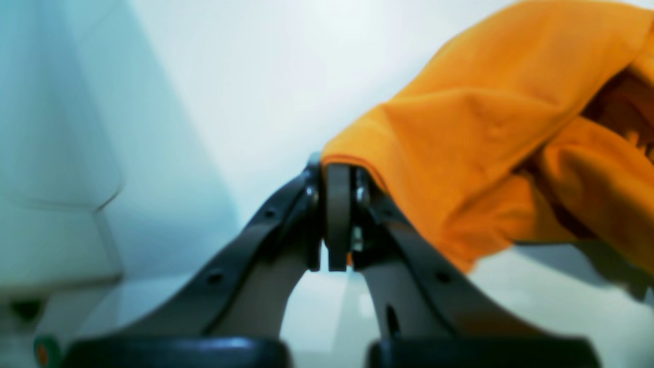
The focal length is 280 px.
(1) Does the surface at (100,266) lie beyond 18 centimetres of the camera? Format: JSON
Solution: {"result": true}
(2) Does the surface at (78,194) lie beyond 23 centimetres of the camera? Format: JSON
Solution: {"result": true}
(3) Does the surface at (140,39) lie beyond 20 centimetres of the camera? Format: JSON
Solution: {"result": true}
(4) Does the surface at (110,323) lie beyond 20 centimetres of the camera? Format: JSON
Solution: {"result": true}
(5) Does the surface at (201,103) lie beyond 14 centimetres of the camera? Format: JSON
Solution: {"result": true}
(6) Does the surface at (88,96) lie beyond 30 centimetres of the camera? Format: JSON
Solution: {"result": true}
